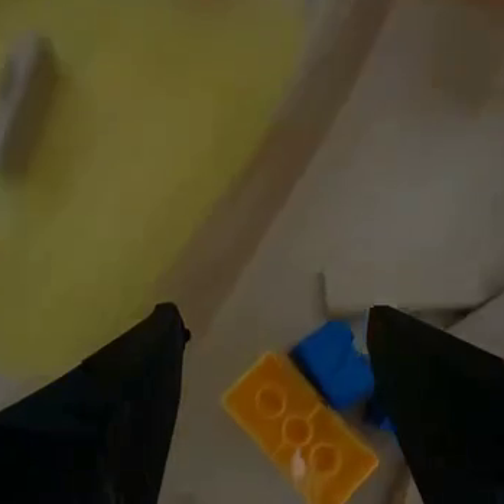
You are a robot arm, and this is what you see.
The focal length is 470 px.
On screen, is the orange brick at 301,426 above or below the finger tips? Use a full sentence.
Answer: The orange brick at 301,426 appears below the finger tips in the photo.
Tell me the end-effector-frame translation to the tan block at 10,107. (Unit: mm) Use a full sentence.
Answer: The fingertips will meet the tan block at 10,107 after a gripper-frame move of 124 mm to the left, 42 mm up and 144 mm forward.
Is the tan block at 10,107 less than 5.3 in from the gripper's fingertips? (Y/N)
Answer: N
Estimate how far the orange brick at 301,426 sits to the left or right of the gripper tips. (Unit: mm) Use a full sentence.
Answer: The lateral shift required before the jaws line up with the orange brick at 301,426 is 16 mm to the right.
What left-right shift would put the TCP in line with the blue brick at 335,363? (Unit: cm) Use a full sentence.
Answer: Centering the tool tip on the blue brick at 335,363 calls for a sideways translation of 3.0 cm to the right.
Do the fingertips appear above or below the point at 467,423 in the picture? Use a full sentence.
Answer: In the picture, the fingertips are above the point at 467,423.
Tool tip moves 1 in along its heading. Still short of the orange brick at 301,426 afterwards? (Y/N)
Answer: Y
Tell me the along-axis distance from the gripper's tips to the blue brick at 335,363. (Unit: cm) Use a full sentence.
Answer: Along the gripper's pointing direction, the blue brick at 335,363 lies ahead of the fingertips by 7.0 cm.
